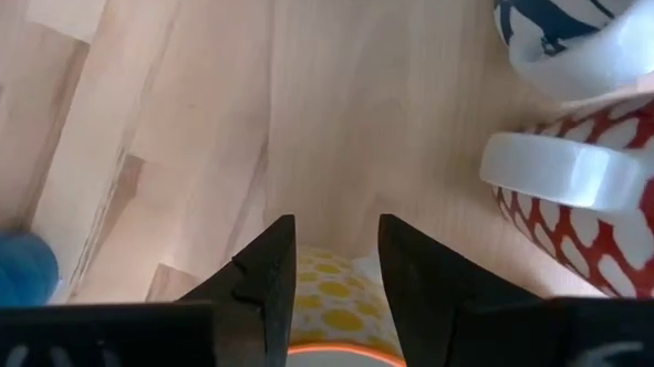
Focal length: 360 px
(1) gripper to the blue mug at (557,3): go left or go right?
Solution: right
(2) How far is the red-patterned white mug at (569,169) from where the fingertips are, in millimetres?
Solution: approximately 66 mm
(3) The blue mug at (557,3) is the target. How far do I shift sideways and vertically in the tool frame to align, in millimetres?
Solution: 82 mm to the right, 67 mm up
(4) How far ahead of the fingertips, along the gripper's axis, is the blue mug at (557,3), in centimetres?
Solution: approximately 5.0 cm
